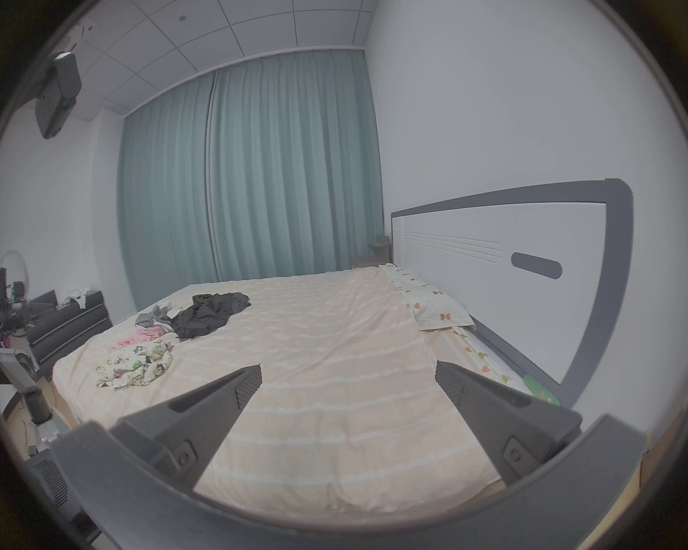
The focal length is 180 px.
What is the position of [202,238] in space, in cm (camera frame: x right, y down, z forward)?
(-146.5, -38.7, 162.4)

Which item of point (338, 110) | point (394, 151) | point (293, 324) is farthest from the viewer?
point (338, 110)

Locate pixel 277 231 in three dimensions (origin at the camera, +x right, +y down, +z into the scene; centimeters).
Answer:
(-64.1, -42.8, 172.2)

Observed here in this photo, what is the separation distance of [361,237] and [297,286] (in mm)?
930

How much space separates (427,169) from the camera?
820 mm

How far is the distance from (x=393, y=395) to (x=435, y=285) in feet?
2.087

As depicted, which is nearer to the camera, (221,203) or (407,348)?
(407,348)

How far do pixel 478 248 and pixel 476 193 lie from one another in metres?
0.188

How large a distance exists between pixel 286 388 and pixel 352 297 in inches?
19.09

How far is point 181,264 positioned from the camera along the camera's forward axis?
1.657m

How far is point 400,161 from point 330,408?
1423 millimetres

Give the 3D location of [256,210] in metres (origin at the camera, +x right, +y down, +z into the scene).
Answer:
(-0.843, -0.628, 1.642)

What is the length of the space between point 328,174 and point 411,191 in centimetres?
91.7

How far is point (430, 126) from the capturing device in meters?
0.695

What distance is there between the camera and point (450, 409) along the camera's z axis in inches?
11.43

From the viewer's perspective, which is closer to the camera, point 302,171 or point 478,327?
point 478,327

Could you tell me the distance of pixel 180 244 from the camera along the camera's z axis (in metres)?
1.603

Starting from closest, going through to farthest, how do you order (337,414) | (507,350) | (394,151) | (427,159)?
1. (337,414)
2. (507,350)
3. (427,159)
4. (394,151)

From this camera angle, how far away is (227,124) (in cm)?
135.2

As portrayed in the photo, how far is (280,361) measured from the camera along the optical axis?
498 mm

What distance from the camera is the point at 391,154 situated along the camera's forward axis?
1303mm

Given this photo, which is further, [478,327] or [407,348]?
[478,327]

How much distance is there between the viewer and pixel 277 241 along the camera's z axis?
1.746 metres
